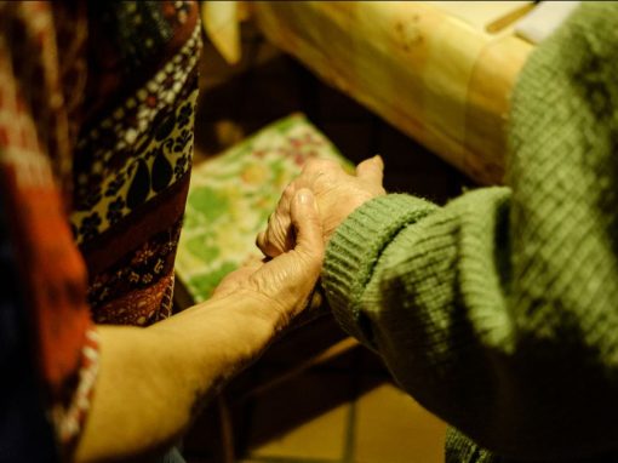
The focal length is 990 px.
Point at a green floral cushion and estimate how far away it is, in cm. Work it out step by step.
Pixel: (241, 201)
Edge pixels: (178, 291), (304, 116)
Apparent size = √((304 - 178)² + (291 - 116)²) = 216 px
Actual size ≈ 30.0 cm
Distance from the camera = focal length × actual size / apparent size = 990 × 30.0 / 216 = 137.5 cm
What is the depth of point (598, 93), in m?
0.733
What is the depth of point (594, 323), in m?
0.723
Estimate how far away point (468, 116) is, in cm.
125.5
